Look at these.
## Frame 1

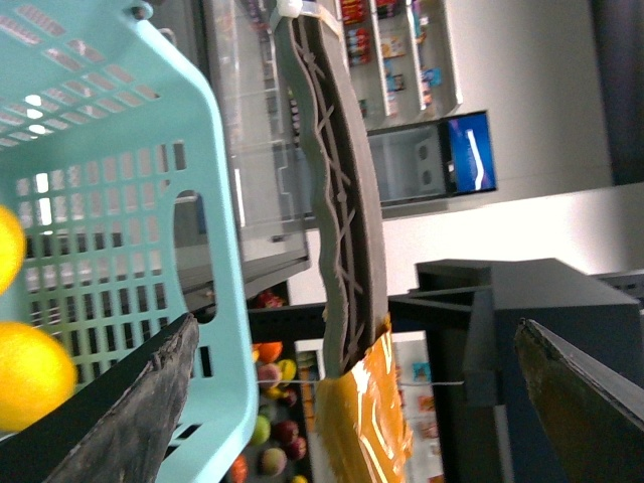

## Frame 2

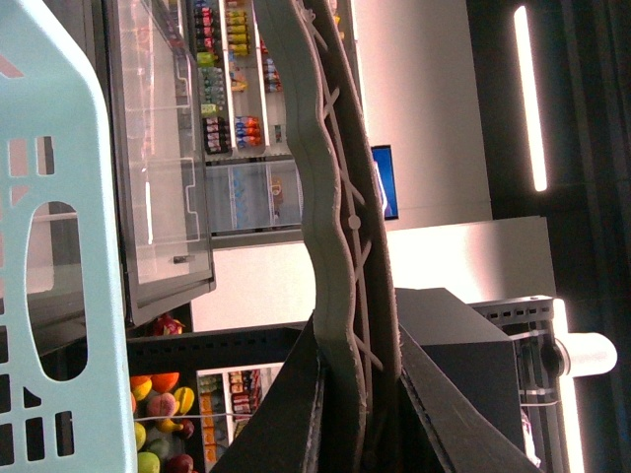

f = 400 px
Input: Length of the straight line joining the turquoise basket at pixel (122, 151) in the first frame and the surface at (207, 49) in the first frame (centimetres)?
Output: 64.9 cm.
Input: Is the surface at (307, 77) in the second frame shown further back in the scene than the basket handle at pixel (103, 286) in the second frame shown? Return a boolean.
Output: False
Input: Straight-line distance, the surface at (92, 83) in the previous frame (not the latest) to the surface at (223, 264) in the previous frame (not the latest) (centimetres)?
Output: 15.7 cm.
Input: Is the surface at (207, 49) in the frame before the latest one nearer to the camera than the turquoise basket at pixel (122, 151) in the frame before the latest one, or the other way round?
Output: The turquoise basket at pixel (122, 151) in the frame before the latest one.
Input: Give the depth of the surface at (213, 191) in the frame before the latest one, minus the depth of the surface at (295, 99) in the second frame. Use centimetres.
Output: 25.1 cm.
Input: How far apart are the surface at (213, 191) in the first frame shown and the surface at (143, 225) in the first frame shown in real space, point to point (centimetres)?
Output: 6.6 cm.
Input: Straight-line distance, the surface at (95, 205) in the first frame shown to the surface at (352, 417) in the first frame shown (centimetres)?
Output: 30.9 cm.
